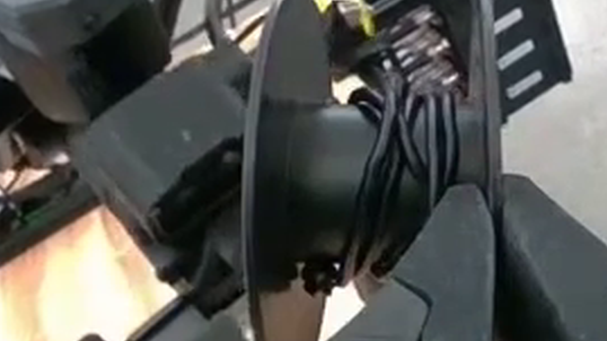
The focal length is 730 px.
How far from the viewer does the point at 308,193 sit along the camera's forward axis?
0.447ft

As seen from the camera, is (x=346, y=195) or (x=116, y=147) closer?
(x=346, y=195)

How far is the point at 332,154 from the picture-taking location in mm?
137

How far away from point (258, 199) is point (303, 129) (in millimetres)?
20

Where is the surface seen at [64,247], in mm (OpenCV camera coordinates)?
(-208, 66, 707)

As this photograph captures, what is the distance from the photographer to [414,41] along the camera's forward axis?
74.8 cm

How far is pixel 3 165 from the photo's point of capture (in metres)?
0.347

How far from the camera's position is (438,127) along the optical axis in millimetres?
129

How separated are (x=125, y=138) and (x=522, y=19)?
59.7cm

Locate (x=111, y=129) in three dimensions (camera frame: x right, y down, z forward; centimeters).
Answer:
(-6.0, -1.4, 24.8)

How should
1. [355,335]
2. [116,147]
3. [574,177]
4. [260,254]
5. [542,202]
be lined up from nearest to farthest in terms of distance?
[355,335] < [542,202] < [260,254] < [116,147] < [574,177]

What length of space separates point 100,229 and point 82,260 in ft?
0.114

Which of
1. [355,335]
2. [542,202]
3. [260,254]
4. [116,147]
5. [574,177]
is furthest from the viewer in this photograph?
[574,177]

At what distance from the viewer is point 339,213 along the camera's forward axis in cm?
13.6

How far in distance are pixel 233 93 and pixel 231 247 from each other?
55 millimetres

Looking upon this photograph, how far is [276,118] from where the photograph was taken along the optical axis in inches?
5.27

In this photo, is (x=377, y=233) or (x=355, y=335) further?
(x=377, y=233)

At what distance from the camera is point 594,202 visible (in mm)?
1346

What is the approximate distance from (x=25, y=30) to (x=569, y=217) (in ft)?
0.697

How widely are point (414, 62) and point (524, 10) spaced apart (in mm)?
131

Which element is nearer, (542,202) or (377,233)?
(542,202)

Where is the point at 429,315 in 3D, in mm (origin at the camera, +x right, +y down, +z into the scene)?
(11, 13, 65)

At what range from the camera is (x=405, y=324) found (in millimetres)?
64
